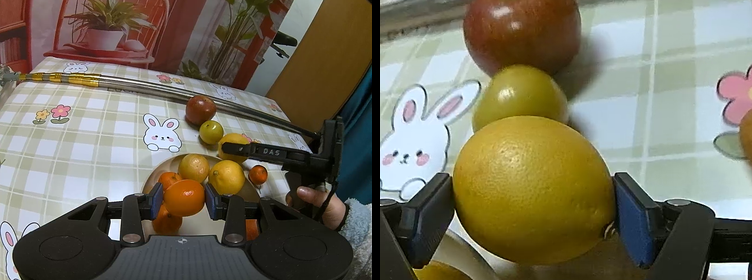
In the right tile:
Operator: depth from camera for the yellow lemon seen at <533, 189>
A. 0.7 inches
B. 1.3 inches
C. 2.4 inches
D. 4.7 inches
Robot: D
Operator: depth from camera for the red apple seen at <522, 26>
A. 2.6 inches
B. 5.9 inches
C. 4.0 inches
D. 8.9 inches
Robot: D
Operator: depth from camera for the small green fruit seen at <520, 96>
A. 14.6 inches
B. 7.8 inches
Robot: B
Operator: Width of the yellow lemon seen at <533, 189> please.
A. 3.6 inches
B. 1.9 inches
Robot: B
